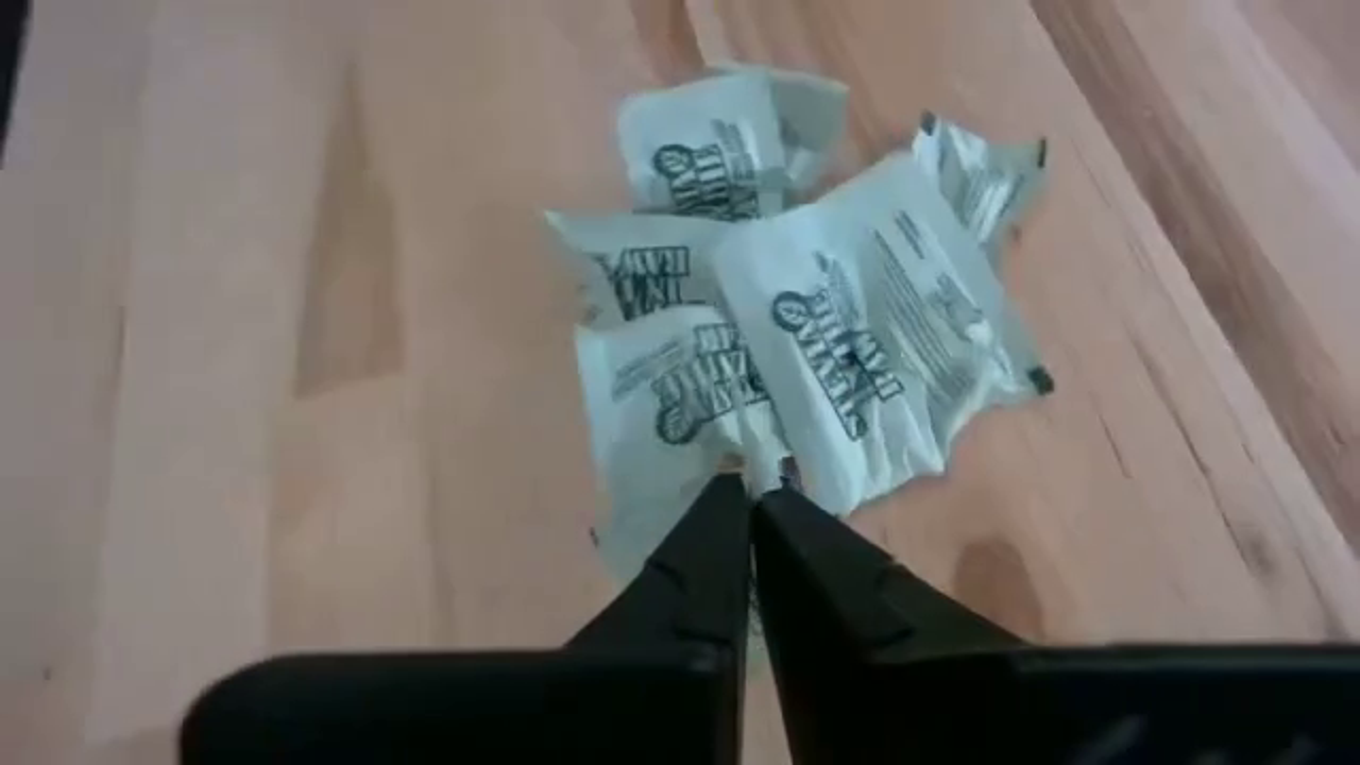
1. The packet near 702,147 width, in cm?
approx. 3.3 cm
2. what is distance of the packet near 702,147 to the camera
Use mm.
approx. 144 mm
